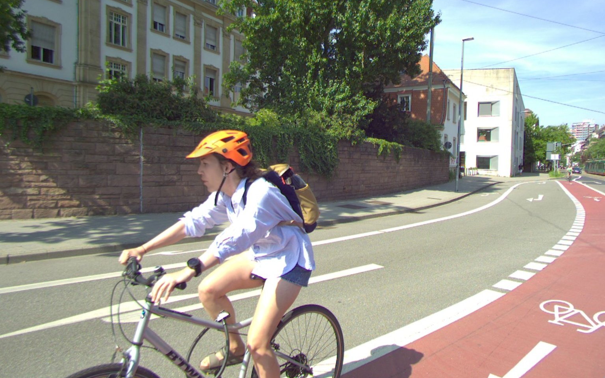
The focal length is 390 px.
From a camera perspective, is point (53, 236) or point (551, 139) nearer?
point (53, 236)

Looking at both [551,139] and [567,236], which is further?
[551,139]

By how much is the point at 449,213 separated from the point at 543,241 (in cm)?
502

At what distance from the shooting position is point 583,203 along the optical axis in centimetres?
1617

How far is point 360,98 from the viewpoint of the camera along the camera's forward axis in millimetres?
19908

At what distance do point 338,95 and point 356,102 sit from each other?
151cm

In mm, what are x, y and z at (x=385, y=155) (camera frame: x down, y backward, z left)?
(-1532, -18338, -3973)

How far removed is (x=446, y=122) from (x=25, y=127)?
94.2ft

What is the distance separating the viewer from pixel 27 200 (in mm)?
9343

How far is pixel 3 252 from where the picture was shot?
21.4ft

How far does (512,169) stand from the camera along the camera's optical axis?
49.0 m

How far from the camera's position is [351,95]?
20439 millimetres

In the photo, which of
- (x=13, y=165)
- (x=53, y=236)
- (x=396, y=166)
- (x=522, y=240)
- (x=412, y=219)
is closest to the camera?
(x=53, y=236)

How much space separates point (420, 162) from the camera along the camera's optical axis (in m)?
23.5

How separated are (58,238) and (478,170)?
50987 millimetres

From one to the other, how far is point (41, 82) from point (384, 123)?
74.3 feet

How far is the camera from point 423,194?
18.7m

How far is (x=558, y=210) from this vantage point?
13806 millimetres

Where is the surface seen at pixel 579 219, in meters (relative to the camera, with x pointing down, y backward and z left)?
(0.88, -11.38, -8.26)

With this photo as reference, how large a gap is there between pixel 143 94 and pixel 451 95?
2987cm

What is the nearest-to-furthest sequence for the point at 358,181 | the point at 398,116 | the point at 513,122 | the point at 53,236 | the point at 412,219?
the point at 53,236, the point at 412,219, the point at 358,181, the point at 398,116, the point at 513,122

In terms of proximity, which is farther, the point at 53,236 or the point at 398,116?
the point at 398,116

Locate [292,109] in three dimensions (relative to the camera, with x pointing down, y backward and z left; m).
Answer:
(-3.97, -20.19, 0.48)
